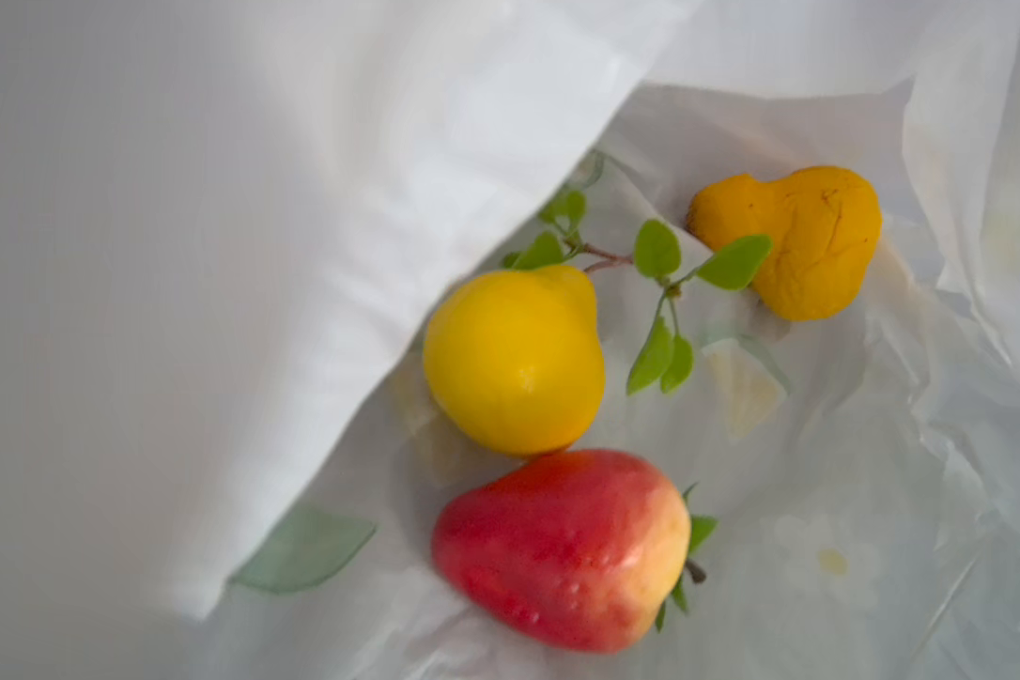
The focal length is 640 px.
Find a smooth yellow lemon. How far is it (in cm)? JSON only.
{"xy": [514, 356], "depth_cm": 17.9}
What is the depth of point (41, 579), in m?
0.16
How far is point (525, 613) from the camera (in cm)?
18.0
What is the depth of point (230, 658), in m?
0.17
